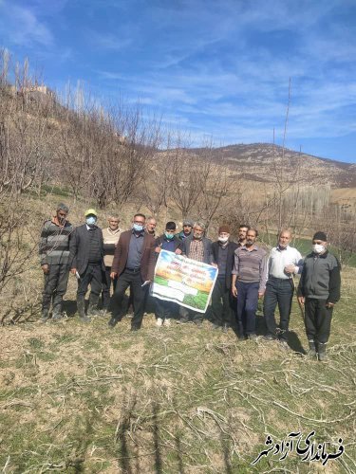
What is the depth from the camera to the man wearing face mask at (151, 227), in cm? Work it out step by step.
Edges: (152, 217), (150, 235)
Physical size across the view ~ 35.4 cm
Apparent size = sqrt((152 - 150)**2 + (235 - 217)**2) = 18 px
Focal length ~ 350 px
Distance from the camera = focal length * physical size / apparent size = 350 * 35.4 / 18 = 688.3 cm
